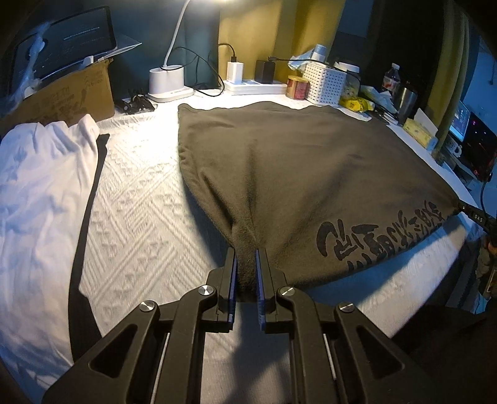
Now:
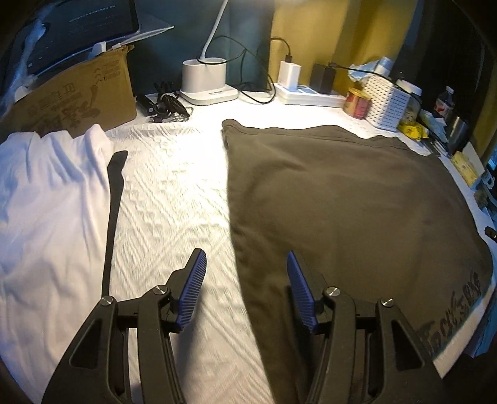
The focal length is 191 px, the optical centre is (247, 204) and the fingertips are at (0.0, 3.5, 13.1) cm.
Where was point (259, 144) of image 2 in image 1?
[206, 119]
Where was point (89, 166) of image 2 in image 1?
[83, 140]
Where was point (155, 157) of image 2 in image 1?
[129, 135]
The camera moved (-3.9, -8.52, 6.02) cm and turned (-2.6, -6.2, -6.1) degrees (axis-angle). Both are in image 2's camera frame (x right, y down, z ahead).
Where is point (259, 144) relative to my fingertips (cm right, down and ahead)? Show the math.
Match in image 1: (206, 119)
Lens distortion: too large to triangulate
Depth ≈ 21.3 cm
Right of the camera ≈ 1.5 cm
Down from the camera ≈ -7.0 cm
From the fingertips = (right, down, depth) - fingertips = (1.5, -7.0, 21.3) - (0.0, 3.5, 13.1) = (1.5, -10.5, 8.2) cm
Between the fingers? no
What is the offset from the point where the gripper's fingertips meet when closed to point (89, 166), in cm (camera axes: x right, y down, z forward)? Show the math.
Match in image 1: (83, 140)
Lens distortion: too large to triangulate
Depth ≈ 14.5 cm
Right of the camera ≈ -16.3 cm
Down from the camera ≈ -4.0 cm
From the fingertips = (right, down, depth) - fingertips = (-16.3, -4.0, 14.5) - (0.0, 3.5, 13.1) = (-16.3, -7.5, 1.4) cm
Between the fingers? no
